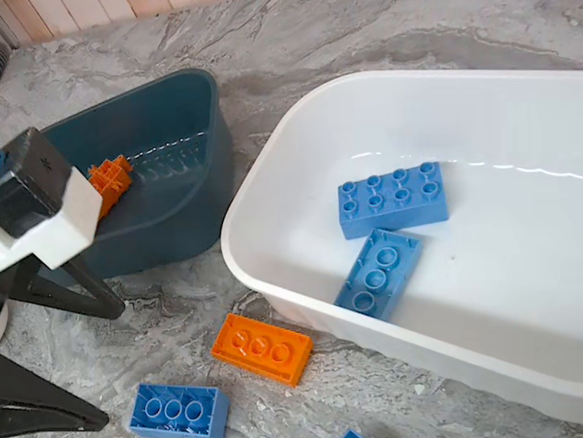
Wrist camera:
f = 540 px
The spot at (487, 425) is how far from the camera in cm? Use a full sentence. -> In this image, the depth of the spot at (487, 425) is roughly 31 centimeters.
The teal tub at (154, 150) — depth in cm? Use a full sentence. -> From where the picture was taken, the teal tub at (154, 150) is about 54 centimeters away.
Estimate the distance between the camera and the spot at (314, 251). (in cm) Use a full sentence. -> The camera is separated from the spot at (314, 251) by 41 centimeters.
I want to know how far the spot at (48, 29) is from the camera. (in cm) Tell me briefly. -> The depth of the spot at (48, 29) is 84 centimeters.
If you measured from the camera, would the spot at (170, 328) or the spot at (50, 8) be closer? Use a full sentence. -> The nearer to the camera, of the spot at (170, 328) and the spot at (50, 8), is the spot at (170, 328).
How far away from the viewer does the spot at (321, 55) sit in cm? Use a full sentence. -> The distance from the camera to the spot at (321, 55) is 54 centimeters.
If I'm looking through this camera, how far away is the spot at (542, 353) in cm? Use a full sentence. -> The camera sees the spot at (542, 353) at a depth of 33 centimeters.
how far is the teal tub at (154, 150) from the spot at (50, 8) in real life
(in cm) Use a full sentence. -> Between the spot at (50, 8) and the teal tub at (154, 150), the distance is 43 centimeters.
